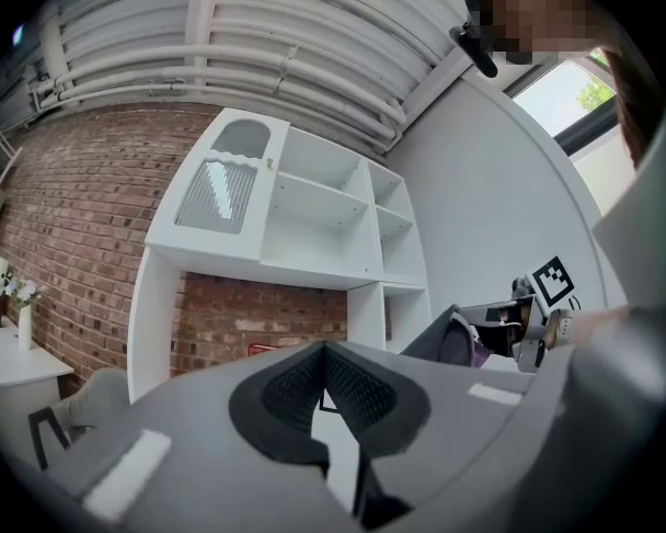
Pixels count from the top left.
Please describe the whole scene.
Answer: A dark gripper points toward a white cabinet with open shelves that stands against a red brick wall. White pipes run along the ceiling, and a plain pale wall with a window is on the right. On the left are a grey chair and a white table with flowers in a vase.
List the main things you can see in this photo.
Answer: Shelving unit, brick wall, ceiling pipes, gripper, chair, flowers, window
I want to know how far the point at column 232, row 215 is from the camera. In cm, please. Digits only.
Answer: 38.3
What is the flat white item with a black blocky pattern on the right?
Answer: A square printed marker
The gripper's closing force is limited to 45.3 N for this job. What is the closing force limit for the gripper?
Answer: The gripper's closing force is limited to 45.3 N.
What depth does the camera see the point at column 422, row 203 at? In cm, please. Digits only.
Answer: 114.3
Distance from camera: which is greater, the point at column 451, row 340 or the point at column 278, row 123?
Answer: point at column 278, row 123
